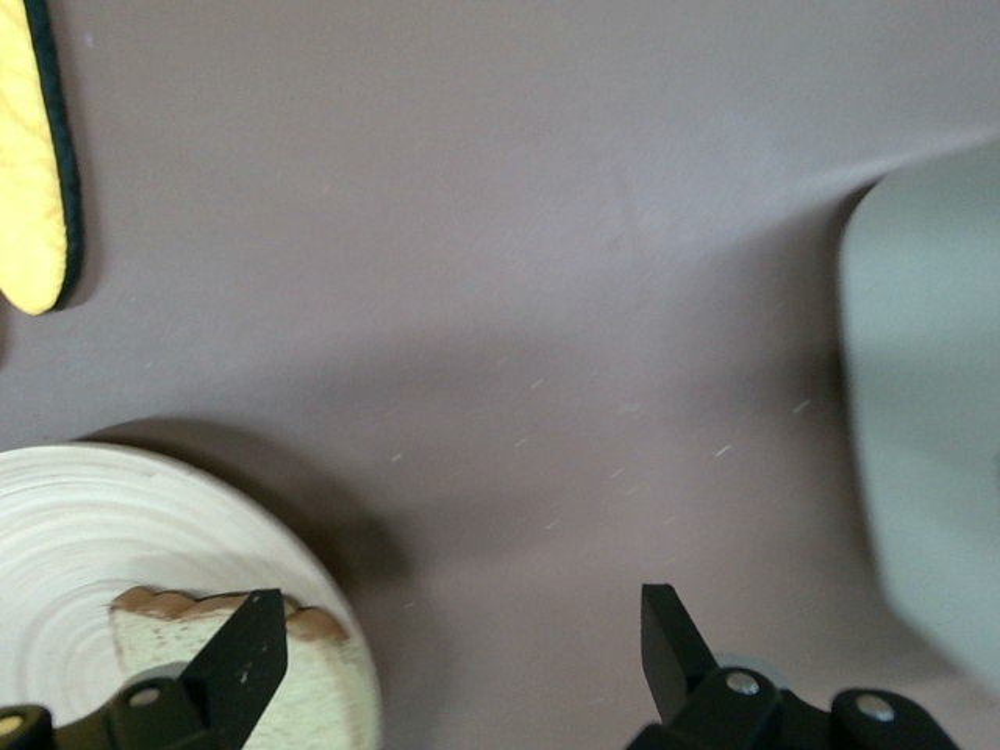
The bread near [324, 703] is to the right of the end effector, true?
No.
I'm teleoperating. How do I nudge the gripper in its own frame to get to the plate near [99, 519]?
Left: 8.2 inches; down: 1.4 inches; forward: 6.3 inches.
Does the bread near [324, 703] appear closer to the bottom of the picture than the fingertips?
Yes.
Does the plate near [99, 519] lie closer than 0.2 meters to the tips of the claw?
No.
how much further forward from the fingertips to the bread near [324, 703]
Approximately 4.9 inches.
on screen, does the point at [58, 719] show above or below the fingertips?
Below.
